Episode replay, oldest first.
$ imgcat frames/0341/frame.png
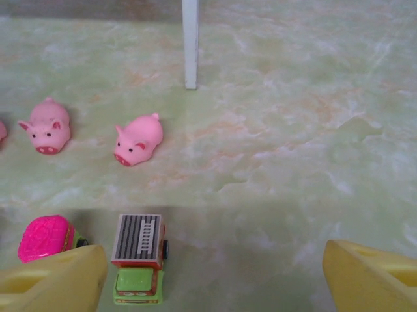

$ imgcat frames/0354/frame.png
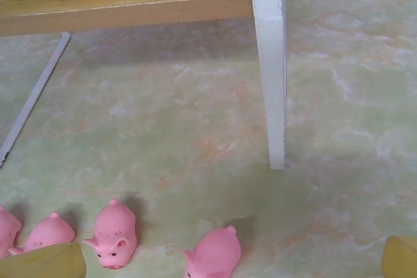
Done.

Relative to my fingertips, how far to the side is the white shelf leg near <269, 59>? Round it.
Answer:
Right by 0.02m
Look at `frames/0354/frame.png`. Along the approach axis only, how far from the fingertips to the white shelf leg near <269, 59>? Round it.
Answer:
Approx. 0.08m
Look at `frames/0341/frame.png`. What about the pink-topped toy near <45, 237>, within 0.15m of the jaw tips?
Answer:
Yes
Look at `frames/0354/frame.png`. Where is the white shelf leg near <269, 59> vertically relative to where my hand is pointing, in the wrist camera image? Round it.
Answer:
Up by 0.05m
